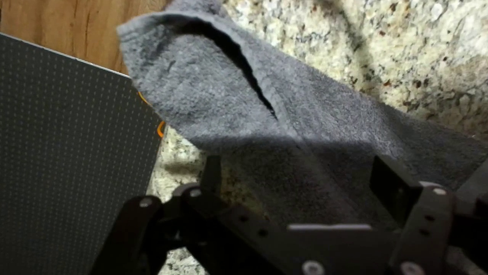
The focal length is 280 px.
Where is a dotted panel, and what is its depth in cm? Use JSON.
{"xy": [68, 153], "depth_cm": 118.7}
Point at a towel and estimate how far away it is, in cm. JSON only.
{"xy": [213, 84], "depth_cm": 17.2}
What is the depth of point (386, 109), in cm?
23.3
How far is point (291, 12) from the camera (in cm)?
22.2
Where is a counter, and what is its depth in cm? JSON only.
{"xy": [416, 42], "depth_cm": 23.4}
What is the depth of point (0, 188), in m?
1.236
